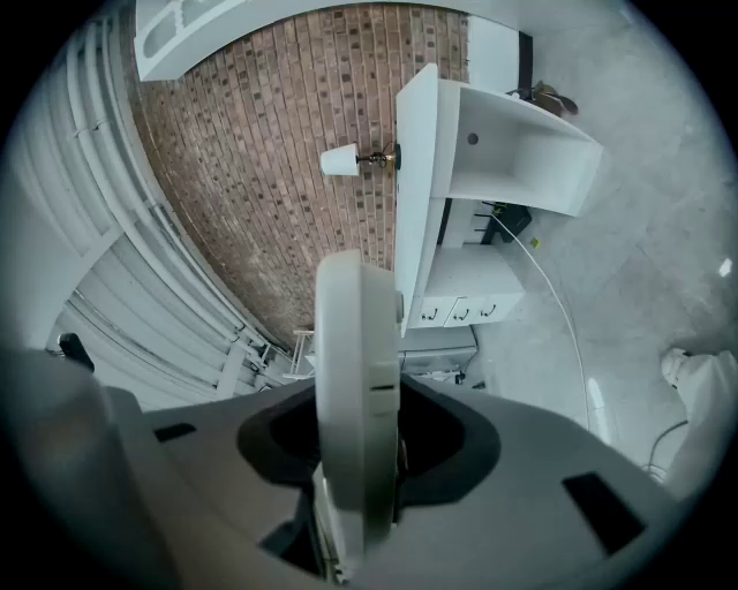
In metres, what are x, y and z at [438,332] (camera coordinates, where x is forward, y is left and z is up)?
(1.448, -0.610, -0.345)

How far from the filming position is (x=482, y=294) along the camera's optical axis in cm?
83.0

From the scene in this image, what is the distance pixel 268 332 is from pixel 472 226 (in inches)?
108.54

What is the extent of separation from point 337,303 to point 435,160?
20.15 inches

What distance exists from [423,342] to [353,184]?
1.279 m

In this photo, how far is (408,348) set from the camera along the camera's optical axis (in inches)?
54.35

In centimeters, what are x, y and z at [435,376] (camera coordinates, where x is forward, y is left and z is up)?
(167.0, -69.7, -87.6)

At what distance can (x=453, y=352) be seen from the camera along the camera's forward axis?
1.331 m

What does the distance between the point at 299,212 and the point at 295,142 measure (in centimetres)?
43.4

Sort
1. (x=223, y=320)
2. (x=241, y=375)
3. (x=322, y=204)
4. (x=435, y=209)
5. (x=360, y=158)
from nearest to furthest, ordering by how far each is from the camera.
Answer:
(x=435, y=209), (x=360, y=158), (x=322, y=204), (x=223, y=320), (x=241, y=375)

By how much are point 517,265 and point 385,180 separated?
950mm

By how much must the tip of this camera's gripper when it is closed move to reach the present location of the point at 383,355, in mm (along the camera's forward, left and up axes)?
(-36, -13, 27)

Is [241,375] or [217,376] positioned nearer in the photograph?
[217,376]

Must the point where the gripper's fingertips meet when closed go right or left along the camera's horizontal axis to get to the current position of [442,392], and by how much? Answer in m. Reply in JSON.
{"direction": "right", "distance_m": 0.039}

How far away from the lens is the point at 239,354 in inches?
75.62

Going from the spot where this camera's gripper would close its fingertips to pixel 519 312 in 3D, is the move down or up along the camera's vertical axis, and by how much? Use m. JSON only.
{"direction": "down", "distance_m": 0.069}

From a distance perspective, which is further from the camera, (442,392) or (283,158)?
(283,158)

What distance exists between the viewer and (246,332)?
1.819 metres

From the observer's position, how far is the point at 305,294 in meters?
1.678

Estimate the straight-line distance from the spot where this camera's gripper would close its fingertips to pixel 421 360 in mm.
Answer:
1463

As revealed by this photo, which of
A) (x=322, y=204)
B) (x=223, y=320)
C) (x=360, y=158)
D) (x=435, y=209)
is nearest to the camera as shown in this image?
(x=435, y=209)

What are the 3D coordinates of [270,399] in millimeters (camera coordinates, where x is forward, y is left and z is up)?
(59, 40, -43)

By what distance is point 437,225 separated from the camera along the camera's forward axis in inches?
21.60

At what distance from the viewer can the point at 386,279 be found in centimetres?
8.1

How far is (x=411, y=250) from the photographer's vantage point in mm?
761

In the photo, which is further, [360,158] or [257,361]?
[257,361]

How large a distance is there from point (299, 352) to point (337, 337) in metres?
2.317
